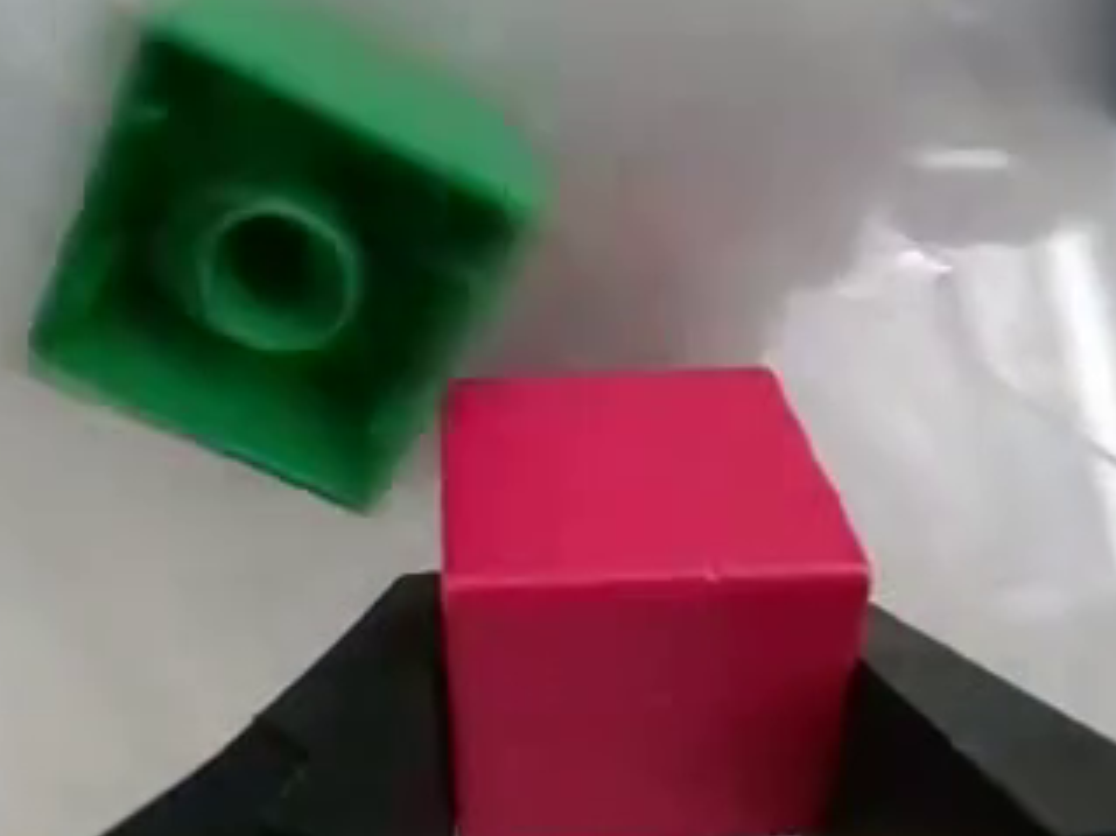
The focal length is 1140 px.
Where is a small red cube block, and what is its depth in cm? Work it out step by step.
Position in the image: (655, 568)
Opposite edges: (444, 618), (864, 599)
Apparent size = √((864 - 444)² + (618 - 599)²) = 420 px
Actual size ≈ 3.0 cm
Distance = focal length · actual size / apparent size = 1140 · 3.0 / 420 = 8.1 cm
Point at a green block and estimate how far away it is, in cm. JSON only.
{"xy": [313, 197], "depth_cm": 8.7}
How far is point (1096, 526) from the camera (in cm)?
12.8
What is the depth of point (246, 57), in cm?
8.2
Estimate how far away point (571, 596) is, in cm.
8.0
